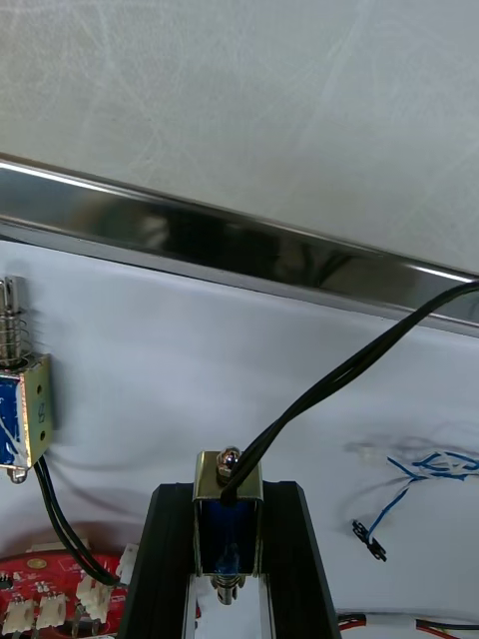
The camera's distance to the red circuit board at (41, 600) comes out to 13.2 cm.
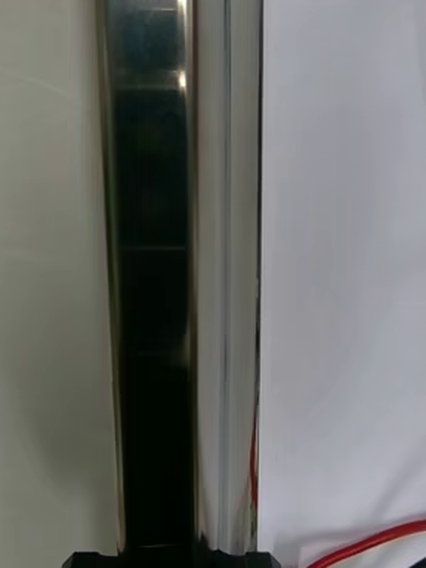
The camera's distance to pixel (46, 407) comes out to 11.1 cm.
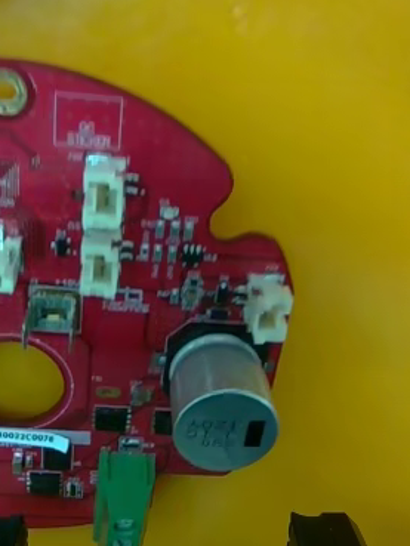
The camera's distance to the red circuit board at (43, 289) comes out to 9.1 cm.
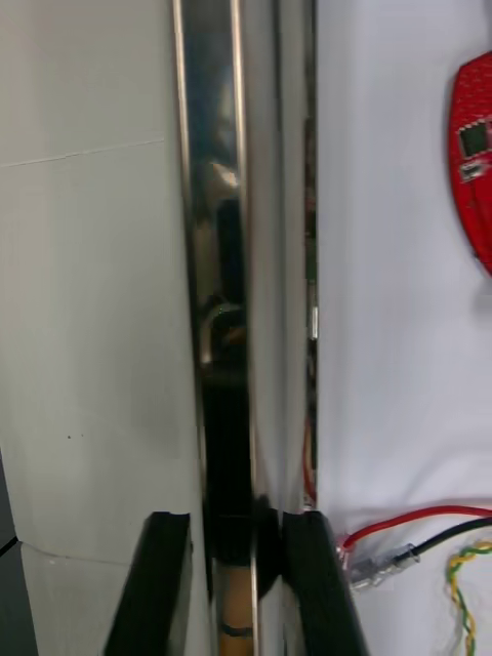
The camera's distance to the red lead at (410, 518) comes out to 11.1 cm.
